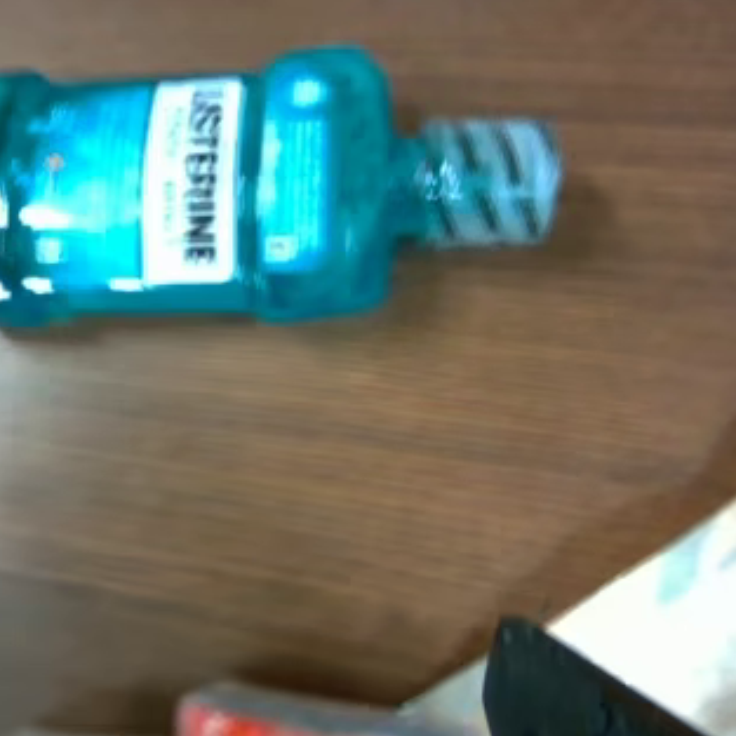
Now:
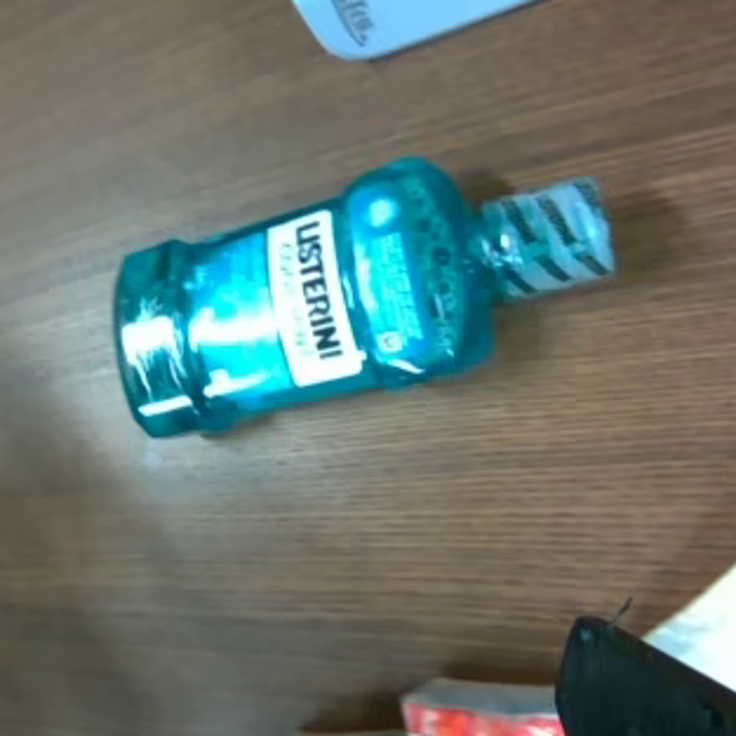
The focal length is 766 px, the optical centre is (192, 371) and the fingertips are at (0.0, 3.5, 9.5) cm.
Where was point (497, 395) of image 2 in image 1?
[370, 359]
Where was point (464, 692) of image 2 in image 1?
[259, 701]
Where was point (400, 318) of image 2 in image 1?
[299, 223]
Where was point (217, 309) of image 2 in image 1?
[69, 162]
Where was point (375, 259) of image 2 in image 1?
[287, 145]
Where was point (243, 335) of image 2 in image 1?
[94, 201]
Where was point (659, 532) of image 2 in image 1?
[512, 548]
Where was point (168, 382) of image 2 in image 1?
out of view
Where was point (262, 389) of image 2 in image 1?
[98, 277]
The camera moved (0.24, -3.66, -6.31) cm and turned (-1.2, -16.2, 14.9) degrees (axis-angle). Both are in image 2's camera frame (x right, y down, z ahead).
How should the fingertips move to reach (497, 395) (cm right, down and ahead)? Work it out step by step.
Match in image 1: (370, 359)
Lens distortion: small
Without the rotation = (370, 359) rotated by (1.2, 16.2, -14.9) degrees = (606, 260)
Disparity in y = 260 - 395 = -135 px
Pixels from centre = 260 - 371 = -111 px
Depth = (focal length × move down - pixels from centre × move ahead) / disparity = (766 × (-3.66) - (-111) × (-6.31)) / (-135) = (-2803.56 - 700.41) / (-135) = -3503.97 / (-135) = 26.0 cm
Right of the camera = (x - centre x) × depth / focal length = (497 - 192) × 26.0 / 766 = 10.4 cm
Down from the camera = (y - centre y) × depth / focal length = (395 - 371) × 26.0 / 766 = 0.8 cm
Offset = (right, down, depth) - fingertips = (10.4, 0.8, 26.0) - (0.0, 3.5, 9.5) = (10.4, -2.7, 16.5) cm
Between the fingers? no
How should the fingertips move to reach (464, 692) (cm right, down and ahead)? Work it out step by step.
Match in image 1: (259, 701)
Lens distortion: small
Without the rotation = (259, 701) rotated by (1.2, 16.2, -14.9) degrees = (575, 649)
Disparity in x = 575 - 464 = 111 px
Pixels from centre = 575 - 192 = 383 px
Depth = (focal length × move right - pixels from centre × move ahead) / disparity = (766 × 0.24 - 383 × (-6.31)) / 111 = (183.84 - (-2416.73)) / 111 = 2600.57 / 111 = 23.4 cm
Right of the camera = (x - centre x) × depth / focal length = (464 - 192) × 23.4 / 766 = 8.3 cm
Down from the camera = (y - centre y) × depth / focal length = (692 - 371) × 23.4 / 766 = 9.8 cm
Offset = (right, down, depth) - fingertips = (8.3, 9.8, 23.4) - (0.0, 3.5, 9.5) = (8.3, 6.3, 13.9) cm
Between the fingers? no
